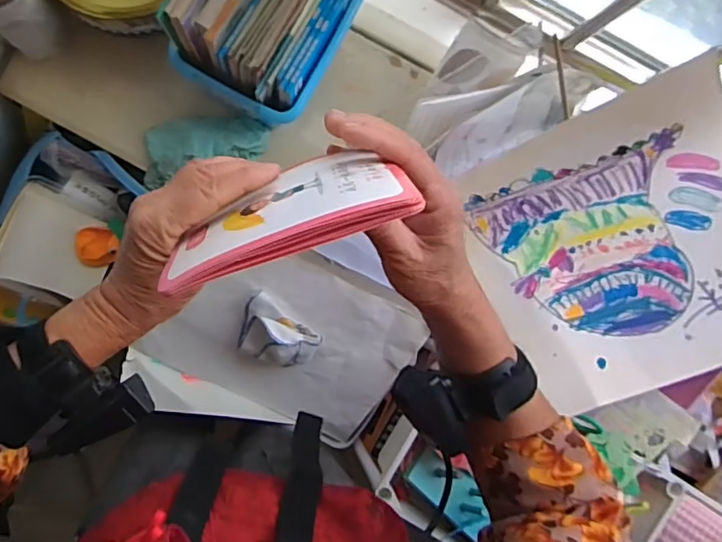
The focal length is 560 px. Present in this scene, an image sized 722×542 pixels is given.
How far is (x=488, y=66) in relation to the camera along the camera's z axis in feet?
2.624

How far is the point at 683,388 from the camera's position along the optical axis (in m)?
0.676

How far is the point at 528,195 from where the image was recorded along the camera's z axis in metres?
0.732

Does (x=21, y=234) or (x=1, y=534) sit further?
(x=1, y=534)

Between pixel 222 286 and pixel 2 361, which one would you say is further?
pixel 222 286

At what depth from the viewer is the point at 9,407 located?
31.7cm

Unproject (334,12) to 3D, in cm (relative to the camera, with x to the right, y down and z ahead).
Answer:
(-3.5, -31.1, 67.7)

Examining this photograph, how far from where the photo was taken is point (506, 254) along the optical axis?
0.728 m

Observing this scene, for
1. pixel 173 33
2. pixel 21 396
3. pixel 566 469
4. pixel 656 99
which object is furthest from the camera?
pixel 656 99

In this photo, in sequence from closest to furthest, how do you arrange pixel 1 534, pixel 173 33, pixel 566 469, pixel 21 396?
1. pixel 21 396
2. pixel 566 469
3. pixel 173 33
4. pixel 1 534

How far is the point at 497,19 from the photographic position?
30.87 inches

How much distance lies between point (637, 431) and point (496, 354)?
32.8 cm

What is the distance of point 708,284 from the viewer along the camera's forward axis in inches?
25.83

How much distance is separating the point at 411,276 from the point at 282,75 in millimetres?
389

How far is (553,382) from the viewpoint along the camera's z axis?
653 mm

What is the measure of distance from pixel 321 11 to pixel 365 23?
229 millimetres

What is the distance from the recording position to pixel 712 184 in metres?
0.694

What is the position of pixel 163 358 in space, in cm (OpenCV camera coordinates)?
(-25.9, 11.5, 70.8)

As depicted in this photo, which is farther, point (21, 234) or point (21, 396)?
point (21, 234)

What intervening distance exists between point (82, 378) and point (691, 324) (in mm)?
595

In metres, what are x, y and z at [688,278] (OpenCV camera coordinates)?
(0.337, 0.007, 0.666)

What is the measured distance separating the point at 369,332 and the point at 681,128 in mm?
417

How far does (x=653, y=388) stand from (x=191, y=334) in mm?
511
